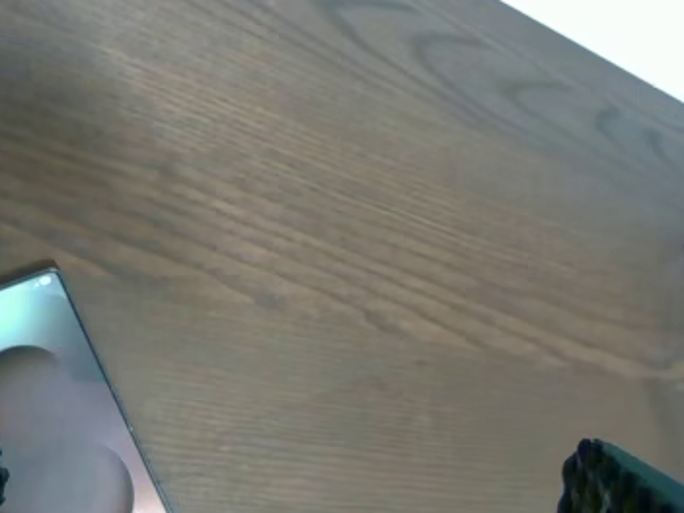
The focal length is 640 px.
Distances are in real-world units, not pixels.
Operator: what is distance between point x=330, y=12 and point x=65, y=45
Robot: Around 21.2 cm.
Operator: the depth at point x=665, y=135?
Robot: Somewhere near 74.0 cm.
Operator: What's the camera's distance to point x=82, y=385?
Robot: Close to 29.5 cm.
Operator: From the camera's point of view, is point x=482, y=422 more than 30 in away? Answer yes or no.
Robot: No.
